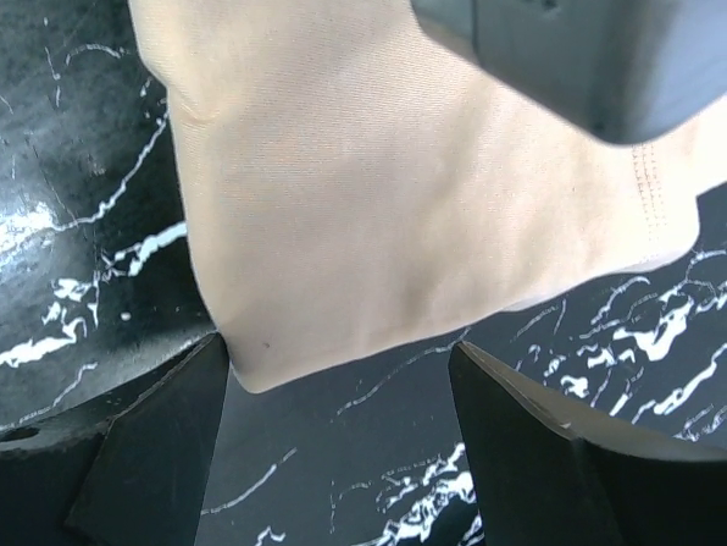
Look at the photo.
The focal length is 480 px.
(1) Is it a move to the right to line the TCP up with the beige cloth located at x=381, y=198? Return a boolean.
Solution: True
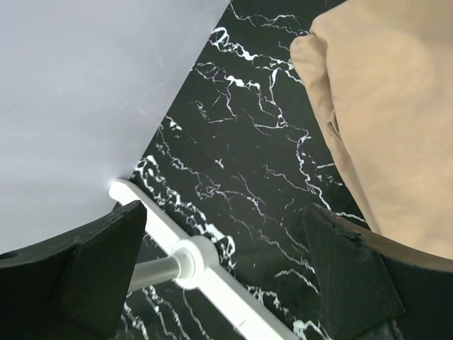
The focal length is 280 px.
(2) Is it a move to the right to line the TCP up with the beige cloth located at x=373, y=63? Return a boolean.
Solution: True
